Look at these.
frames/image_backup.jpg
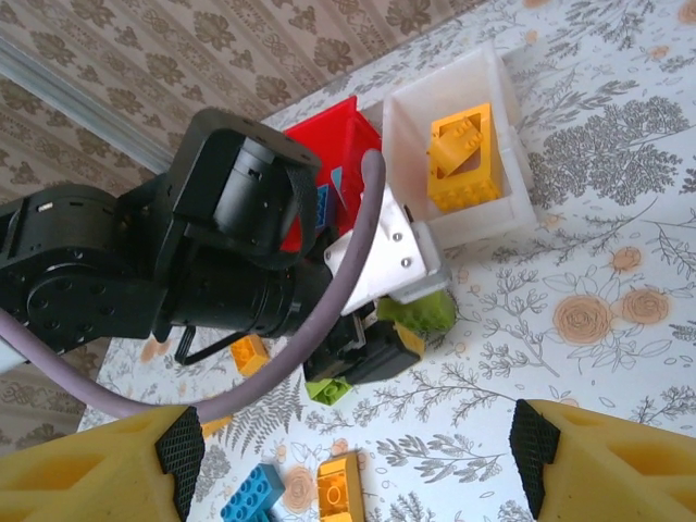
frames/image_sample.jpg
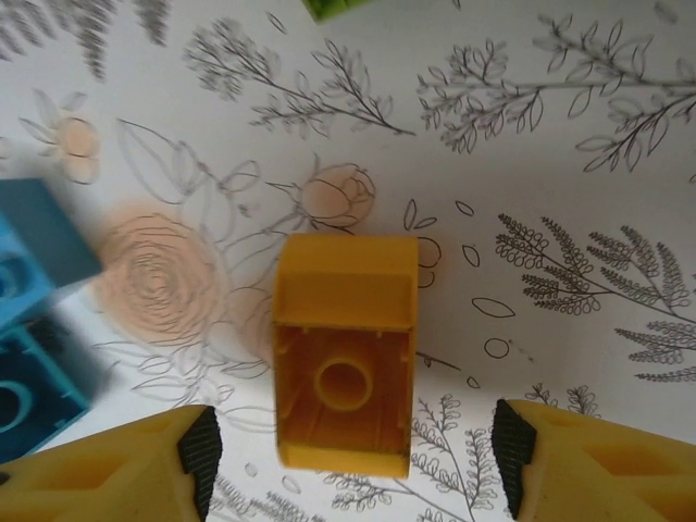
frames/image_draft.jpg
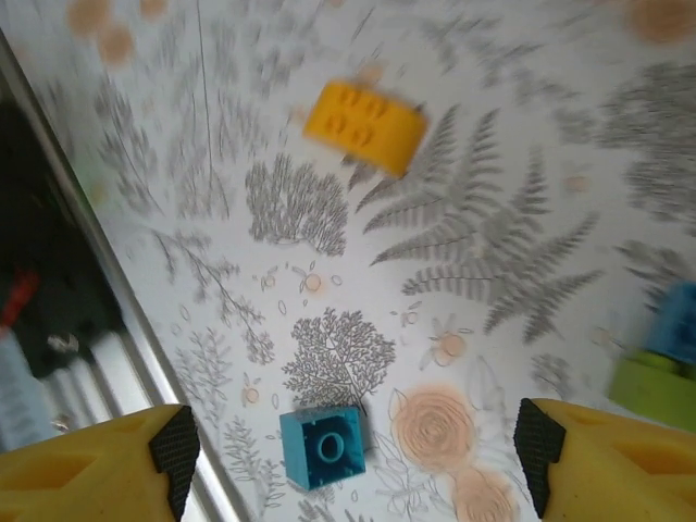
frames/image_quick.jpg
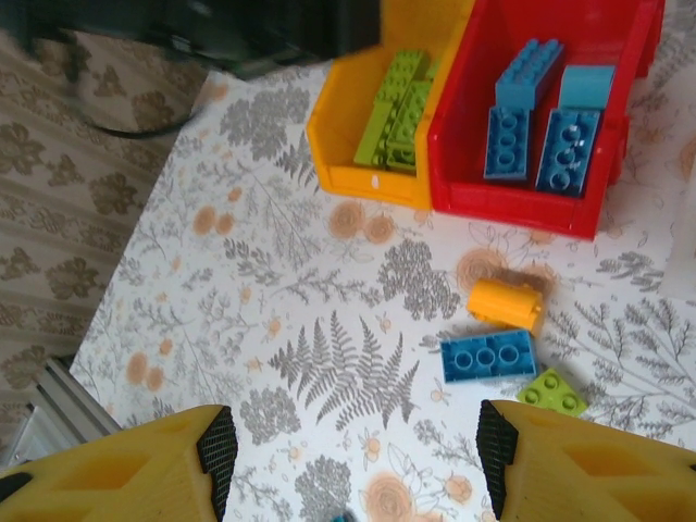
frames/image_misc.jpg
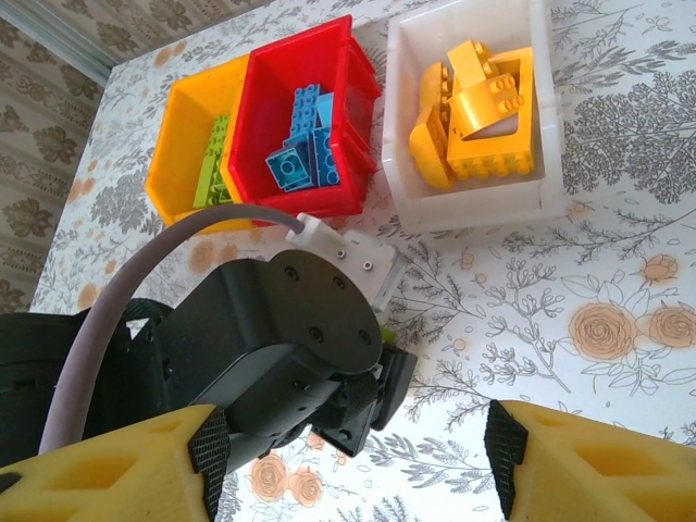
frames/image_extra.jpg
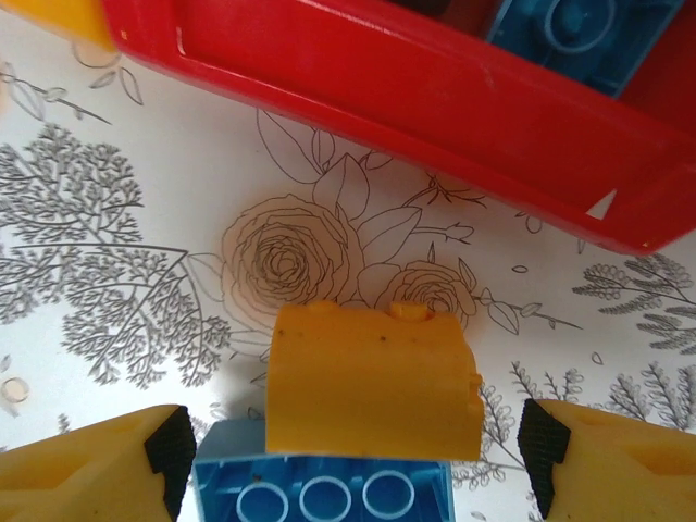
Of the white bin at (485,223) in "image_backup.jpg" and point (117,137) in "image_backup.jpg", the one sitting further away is point (117,137) in "image_backup.jpg".
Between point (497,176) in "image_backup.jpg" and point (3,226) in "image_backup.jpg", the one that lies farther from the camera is point (497,176) in "image_backup.jpg".
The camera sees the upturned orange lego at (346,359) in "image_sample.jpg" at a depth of 9 centimeters.
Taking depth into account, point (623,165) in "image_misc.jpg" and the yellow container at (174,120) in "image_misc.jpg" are 45 centimeters apart.
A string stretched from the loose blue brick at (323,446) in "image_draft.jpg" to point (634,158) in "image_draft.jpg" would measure 20 centimeters.
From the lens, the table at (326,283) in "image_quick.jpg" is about 42 centimeters away.
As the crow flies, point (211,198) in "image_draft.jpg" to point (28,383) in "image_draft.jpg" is 18 centimeters.
